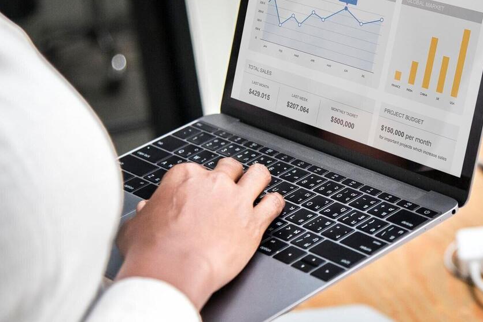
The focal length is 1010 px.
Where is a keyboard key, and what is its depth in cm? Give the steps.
Position in the image: (337, 253)
Edges: (313, 246), (360, 260)
Size in pixels = sqrt((360 - 313)**2 + (260 - 246)**2) = 49 px
True size ~ 3.5 cm
Distance from the camera = focal length * true size / size in pixels = 1010 * 3.5 / 49 = 72.1 cm
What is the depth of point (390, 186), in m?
0.79
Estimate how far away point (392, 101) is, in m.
0.80
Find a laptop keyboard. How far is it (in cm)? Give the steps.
Position in the image: (306, 189)
Edges: (142, 147), (397, 238)
Size in pixels = sqrt((397 - 142)**2 + (238 - 147)**2) = 271 px
True size ~ 20.7 cm
Distance from the camera = focal length * true size / size in pixels = 1010 * 20.7 / 271 = 77.1 cm
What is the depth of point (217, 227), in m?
0.68
